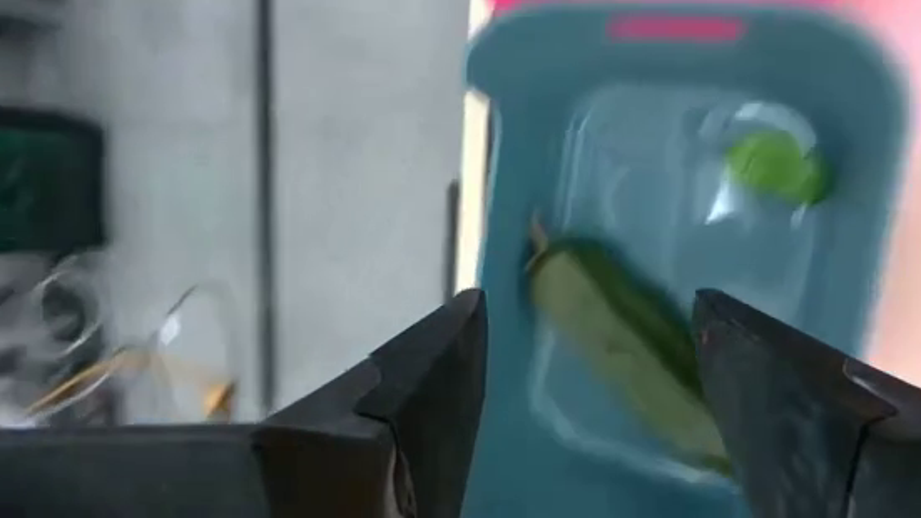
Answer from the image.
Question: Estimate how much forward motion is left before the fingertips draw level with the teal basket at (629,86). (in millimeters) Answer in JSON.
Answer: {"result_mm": 153}

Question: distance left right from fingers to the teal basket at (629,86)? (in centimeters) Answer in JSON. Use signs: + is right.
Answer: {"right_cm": 2.9}

